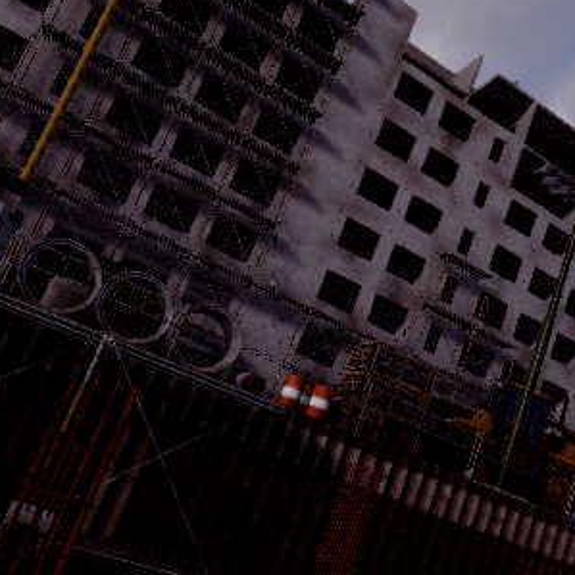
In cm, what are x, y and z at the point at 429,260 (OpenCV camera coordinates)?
(1053, -185, 4470)

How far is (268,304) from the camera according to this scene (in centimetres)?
4028

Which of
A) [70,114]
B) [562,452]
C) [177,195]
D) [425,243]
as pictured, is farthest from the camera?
[425,243]

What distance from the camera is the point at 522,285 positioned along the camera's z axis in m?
47.1

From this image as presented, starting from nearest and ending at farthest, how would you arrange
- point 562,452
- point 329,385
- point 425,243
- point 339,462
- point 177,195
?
point 339,462 < point 562,452 < point 329,385 < point 177,195 < point 425,243

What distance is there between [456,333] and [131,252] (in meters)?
23.7

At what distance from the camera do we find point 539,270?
4815 centimetres

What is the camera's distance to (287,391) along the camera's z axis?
16060 millimetres

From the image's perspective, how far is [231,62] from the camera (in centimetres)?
4043

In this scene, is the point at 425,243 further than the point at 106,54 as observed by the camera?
Yes

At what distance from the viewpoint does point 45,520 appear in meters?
8.97

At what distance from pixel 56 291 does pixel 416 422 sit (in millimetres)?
10384

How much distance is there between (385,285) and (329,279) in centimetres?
456

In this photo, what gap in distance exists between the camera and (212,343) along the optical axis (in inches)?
1526

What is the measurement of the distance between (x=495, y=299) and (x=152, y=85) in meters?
28.0

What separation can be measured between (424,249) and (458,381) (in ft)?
32.7

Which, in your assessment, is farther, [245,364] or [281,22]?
[281,22]

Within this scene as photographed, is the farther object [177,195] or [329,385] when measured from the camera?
[177,195]

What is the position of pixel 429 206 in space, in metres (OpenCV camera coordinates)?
(10.95, -5.97, 46.86)

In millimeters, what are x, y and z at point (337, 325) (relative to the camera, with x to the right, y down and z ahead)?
(3519, 2725, 41610)

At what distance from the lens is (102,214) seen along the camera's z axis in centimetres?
3738

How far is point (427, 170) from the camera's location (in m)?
50.1

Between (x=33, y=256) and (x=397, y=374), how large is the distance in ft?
31.6
